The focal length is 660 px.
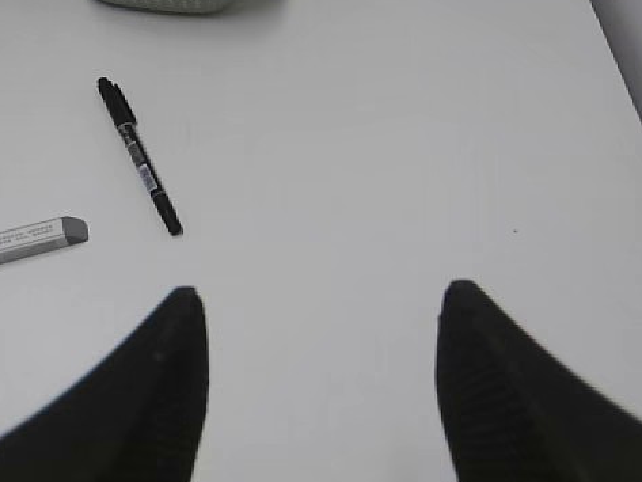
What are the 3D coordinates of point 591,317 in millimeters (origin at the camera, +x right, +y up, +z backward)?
(155, -43, -385)

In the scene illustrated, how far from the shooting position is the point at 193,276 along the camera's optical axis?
38.6cm

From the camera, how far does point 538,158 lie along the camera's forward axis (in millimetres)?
449

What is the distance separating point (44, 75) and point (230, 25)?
0.458 feet

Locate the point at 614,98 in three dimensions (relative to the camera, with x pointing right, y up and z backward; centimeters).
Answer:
(21.7, 10.6, -48.6)

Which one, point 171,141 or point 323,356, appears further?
point 171,141

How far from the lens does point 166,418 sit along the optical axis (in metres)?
0.095

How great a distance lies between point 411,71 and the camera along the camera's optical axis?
1.609 ft

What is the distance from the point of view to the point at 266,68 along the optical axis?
0.484m

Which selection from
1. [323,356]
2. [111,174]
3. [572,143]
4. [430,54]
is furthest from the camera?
[430,54]

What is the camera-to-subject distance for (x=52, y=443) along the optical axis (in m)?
0.074

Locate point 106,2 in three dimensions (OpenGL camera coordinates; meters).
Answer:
(-0.165, 0.184, -0.508)

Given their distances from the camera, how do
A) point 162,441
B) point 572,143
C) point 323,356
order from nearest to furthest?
point 162,441, point 323,356, point 572,143

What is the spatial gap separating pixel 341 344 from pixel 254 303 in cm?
5.4

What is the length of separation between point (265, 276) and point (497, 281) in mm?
137

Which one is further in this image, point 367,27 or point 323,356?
point 367,27

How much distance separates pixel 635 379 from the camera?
0.366m

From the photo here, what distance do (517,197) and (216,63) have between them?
23.5 centimetres

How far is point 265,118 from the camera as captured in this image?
45.6 centimetres

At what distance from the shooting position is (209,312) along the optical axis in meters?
0.374

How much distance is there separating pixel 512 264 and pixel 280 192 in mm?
150

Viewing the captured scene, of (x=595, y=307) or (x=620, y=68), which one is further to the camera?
(x=620, y=68)

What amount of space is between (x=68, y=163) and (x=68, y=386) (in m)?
0.148
